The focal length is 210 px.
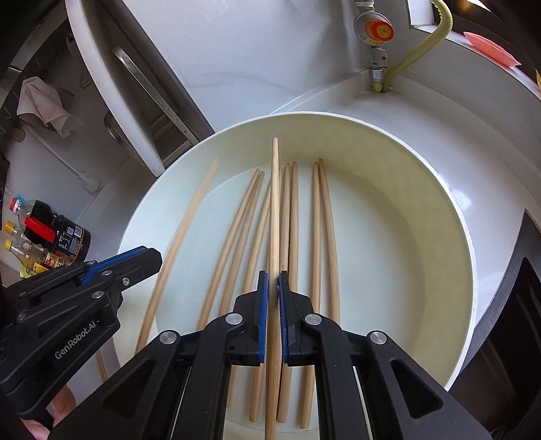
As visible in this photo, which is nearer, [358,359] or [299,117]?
[358,359]

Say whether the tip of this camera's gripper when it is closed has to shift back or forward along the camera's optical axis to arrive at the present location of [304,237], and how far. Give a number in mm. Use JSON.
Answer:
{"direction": "forward", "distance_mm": 46}

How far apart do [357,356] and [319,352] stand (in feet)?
0.054

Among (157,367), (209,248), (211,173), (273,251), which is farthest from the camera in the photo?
(211,173)

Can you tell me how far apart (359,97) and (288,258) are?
0.986ft

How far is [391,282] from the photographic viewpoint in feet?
0.444

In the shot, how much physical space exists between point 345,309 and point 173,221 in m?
0.202

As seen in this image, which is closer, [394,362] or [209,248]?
[394,362]

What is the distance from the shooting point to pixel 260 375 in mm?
131

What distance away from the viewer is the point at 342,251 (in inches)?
6.28

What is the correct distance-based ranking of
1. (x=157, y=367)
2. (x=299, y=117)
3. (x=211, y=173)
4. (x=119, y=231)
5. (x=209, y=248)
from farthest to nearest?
1. (x=119, y=231)
2. (x=211, y=173)
3. (x=209, y=248)
4. (x=299, y=117)
5. (x=157, y=367)

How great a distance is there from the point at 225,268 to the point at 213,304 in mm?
35

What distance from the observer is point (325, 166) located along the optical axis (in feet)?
0.647

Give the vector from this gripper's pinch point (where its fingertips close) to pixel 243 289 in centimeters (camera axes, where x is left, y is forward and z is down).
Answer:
(2.5, 4.0, 1.3)

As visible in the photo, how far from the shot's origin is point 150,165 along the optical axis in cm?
20.4

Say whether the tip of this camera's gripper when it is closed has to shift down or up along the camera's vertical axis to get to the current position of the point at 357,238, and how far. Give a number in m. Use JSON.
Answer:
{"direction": "up", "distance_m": 0.030}

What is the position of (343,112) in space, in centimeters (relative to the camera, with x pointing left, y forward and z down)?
(-11.0, 26.7, -18.0)

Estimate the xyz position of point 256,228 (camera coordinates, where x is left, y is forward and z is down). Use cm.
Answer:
(1.5, 19.5, -0.2)

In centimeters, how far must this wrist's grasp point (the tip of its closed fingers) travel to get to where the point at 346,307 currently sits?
5.8

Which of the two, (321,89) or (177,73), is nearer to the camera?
(177,73)

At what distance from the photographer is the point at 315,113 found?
159 millimetres

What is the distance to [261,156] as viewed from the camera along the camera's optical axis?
0.708ft

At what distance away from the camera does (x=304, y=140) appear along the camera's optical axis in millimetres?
188

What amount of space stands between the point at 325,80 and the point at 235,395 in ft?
1.300

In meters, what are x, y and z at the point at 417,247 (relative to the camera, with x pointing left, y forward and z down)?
(-0.117, 0.137, 0.014)

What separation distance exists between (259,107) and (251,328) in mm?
252

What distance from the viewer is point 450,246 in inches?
3.70
